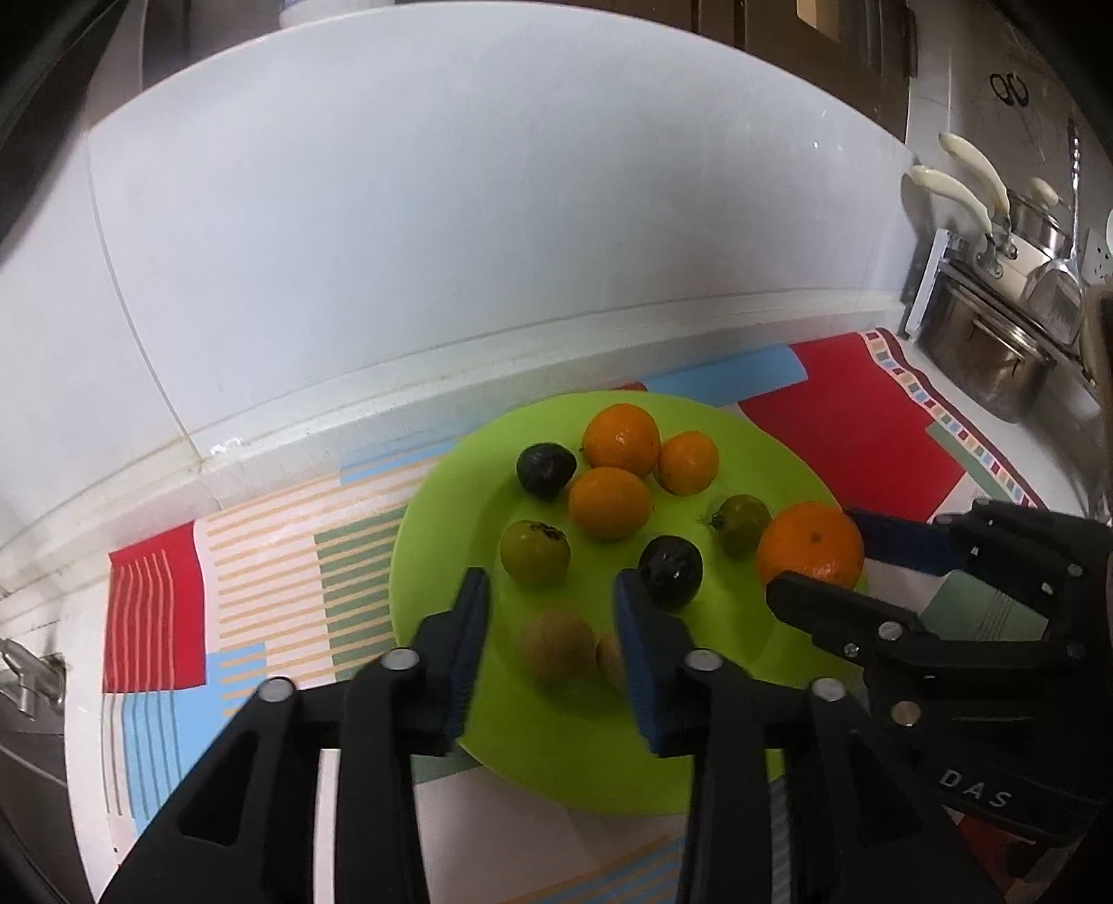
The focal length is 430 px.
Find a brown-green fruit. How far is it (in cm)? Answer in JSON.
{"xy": [535, 553], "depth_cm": 16.8}
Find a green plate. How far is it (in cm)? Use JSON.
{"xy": [570, 742], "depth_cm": 12.6}
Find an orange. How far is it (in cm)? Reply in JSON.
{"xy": [813, 541], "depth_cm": 11.9}
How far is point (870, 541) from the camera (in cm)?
12.5
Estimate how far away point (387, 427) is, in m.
0.22
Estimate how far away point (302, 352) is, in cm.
18.2
